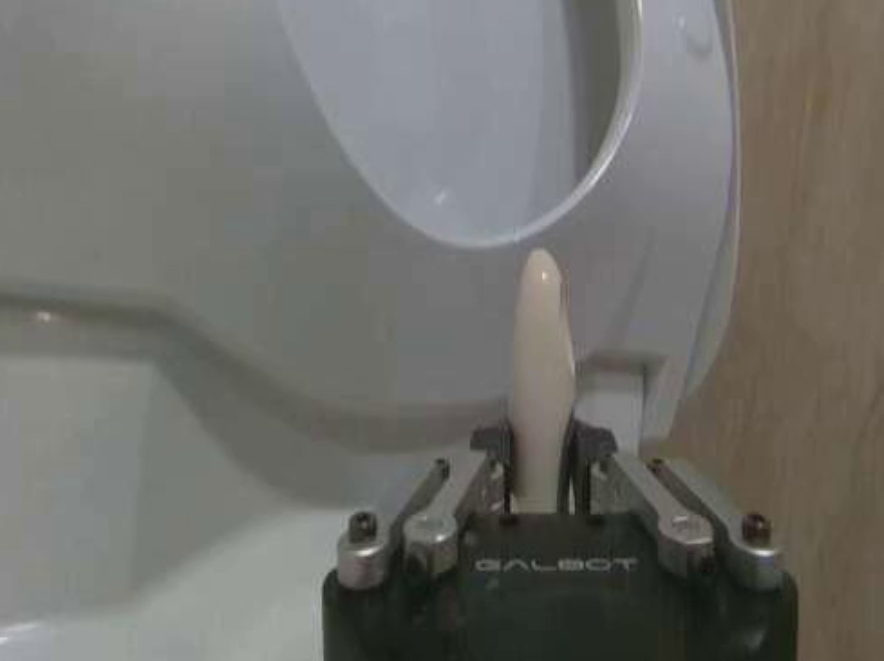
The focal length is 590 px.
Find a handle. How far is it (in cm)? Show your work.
Position in the image: (541, 344)
Edge pixels: (514, 380), (575, 384)
Size in the image = sqrt((575 - 514)^2 + (384 - 380)^2) = 61 px
Real size: about 2.0 cm
Depth = focal length * real size / size in the image = 590 * 2.0 / 61 = 19.3 cm
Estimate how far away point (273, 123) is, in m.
0.213
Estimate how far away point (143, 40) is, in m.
0.188
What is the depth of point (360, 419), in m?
0.281
